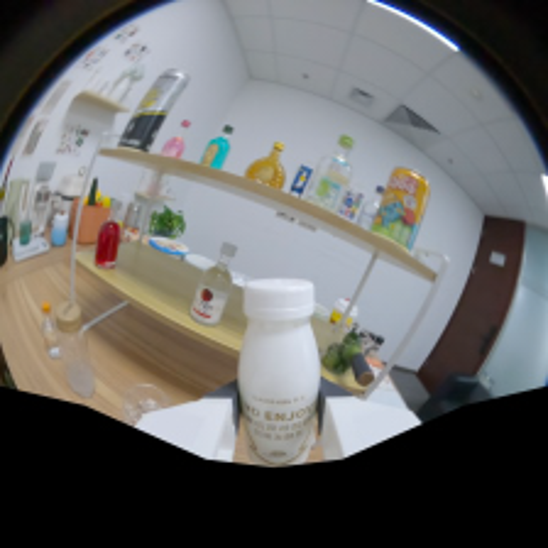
How much distance separates the camera from the spot at <236, 341>? Answer: 0.24 metres
How much distance separates the camera from the spot at <282, 316>? Answer: 0.09 metres
How much distance separates the camera from the spot at <236, 125>? Answer: 1.78 metres
How much distance separates the camera from the spot at <380, 150>? Answer: 1.75 metres
How much distance separates the camera from the spot at <260, 243>? Answer: 2.05 metres
How much distance separates the camera from the spot at <194, 211>? Answer: 2.01 metres
